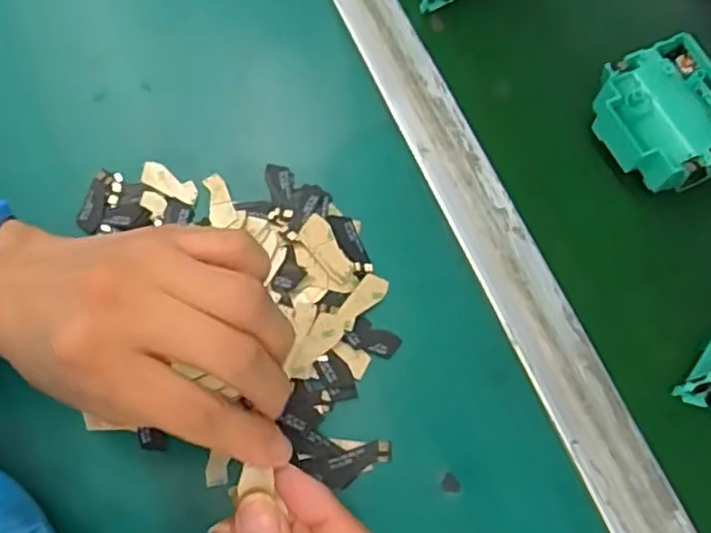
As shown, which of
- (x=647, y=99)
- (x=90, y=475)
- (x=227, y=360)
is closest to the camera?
(x=227, y=360)

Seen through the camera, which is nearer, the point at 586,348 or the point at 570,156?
the point at 586,348

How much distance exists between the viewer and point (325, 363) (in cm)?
33.1

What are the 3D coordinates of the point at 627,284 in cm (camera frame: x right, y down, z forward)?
(15.0, 1.0, 37.7)

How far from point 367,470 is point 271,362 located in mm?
122

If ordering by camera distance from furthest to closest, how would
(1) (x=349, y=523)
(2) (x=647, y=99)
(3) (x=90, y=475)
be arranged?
(2) (x=647, y=99) → (3) (x=90, y=475) → (1) (x=349, y=523)

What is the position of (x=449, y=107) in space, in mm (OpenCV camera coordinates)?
(55, -94, 394)

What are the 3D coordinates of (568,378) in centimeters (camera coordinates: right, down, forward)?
(10.6, 5.6, 33.9)

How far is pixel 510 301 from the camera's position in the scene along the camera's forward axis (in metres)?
0.354

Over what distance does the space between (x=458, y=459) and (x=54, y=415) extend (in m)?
0.199

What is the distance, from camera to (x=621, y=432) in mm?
333

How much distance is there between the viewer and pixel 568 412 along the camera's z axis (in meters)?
0.333

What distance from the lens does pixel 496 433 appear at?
329 millimetres

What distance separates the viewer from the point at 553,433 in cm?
33.1

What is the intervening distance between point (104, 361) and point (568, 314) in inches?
9.58

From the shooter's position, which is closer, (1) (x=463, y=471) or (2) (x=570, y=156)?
(1) (x=463, y=471)

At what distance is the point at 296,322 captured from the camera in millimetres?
329

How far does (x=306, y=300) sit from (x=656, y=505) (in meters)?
0.193

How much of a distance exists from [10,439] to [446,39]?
13.23 inches

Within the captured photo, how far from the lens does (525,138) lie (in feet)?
1.292

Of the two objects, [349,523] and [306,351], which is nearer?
[349,523]

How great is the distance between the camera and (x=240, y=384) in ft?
0.701

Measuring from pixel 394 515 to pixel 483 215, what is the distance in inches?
6.45
